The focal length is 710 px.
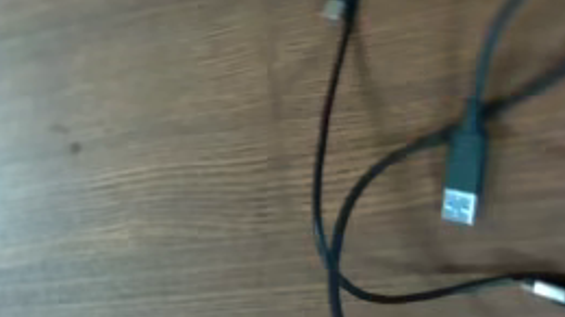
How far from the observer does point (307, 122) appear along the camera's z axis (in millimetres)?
318

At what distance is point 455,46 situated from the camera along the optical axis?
1.017 ft

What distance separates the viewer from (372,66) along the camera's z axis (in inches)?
12.36

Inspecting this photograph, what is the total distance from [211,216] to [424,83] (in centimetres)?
10.7

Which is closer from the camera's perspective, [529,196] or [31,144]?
[529,196]

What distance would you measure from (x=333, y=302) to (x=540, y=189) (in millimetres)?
94

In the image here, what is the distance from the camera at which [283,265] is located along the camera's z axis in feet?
1.053

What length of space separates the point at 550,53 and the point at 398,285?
0.111 meters

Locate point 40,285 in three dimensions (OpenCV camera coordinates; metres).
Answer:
(-0.119, 0.063, 0.334)

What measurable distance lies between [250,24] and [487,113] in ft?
0.341

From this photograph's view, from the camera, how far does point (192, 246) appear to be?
0.325 meters

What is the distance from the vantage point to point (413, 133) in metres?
0.313

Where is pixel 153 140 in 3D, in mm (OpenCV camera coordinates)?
(-61, -9, 325)

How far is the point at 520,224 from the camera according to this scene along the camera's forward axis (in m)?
0.310

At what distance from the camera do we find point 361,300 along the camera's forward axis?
0.318 metres

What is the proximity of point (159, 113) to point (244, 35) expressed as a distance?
0.053 metres

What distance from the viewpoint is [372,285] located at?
31.8cm

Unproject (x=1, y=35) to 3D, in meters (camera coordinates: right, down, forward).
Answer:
(-0.140, -0.062, 0.332)
